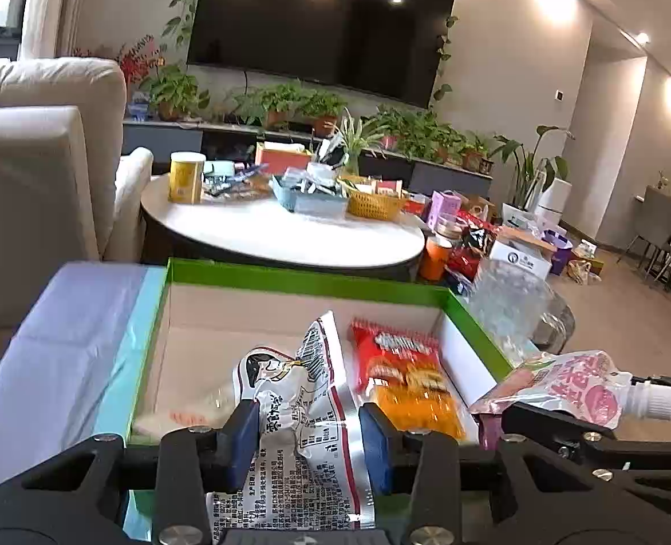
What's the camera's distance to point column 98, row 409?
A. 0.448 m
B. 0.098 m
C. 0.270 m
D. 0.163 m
C

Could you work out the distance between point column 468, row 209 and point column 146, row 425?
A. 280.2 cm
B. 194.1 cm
A

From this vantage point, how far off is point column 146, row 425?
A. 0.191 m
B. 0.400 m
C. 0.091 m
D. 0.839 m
A

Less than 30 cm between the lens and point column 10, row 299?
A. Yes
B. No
B

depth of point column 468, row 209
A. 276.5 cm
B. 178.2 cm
A

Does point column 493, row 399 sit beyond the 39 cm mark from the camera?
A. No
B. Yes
A

